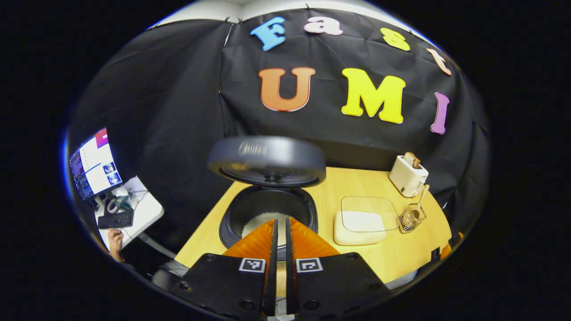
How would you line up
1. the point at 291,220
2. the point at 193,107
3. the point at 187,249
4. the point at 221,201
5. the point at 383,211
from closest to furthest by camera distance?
the point at 291,220 → the point at 187,249 → the point at 383,211 → the point at 221,201 → the point at 193,107

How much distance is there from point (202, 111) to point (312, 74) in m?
0.654

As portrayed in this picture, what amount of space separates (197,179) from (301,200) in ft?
2.602

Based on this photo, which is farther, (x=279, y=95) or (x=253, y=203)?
(x=279, y=95)

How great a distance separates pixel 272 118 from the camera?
2.427 feet

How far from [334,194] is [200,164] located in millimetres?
809

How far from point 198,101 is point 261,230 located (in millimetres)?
855

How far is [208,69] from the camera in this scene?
0.577 meters

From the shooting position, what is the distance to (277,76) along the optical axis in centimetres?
62.4

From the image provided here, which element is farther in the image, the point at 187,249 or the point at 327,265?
the point at 187,249

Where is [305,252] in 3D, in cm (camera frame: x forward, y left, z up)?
(7.8, -1.5, -7.0)

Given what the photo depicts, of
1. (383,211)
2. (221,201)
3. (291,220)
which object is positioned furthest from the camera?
(221,201)

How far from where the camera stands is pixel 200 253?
268mm

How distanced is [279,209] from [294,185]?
11.3cm

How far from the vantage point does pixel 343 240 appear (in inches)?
11.92

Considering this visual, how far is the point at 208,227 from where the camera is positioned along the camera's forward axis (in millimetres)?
374

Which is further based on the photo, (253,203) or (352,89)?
(352,89)

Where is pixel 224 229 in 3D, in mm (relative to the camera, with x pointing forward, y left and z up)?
(241, 123, -157)

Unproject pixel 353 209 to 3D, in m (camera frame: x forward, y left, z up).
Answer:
(0.448, -0.253, -0.196)

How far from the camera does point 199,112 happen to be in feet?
2.223

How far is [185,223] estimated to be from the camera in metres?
0.796

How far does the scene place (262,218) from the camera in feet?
1.179

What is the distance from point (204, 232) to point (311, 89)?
32.17 inches
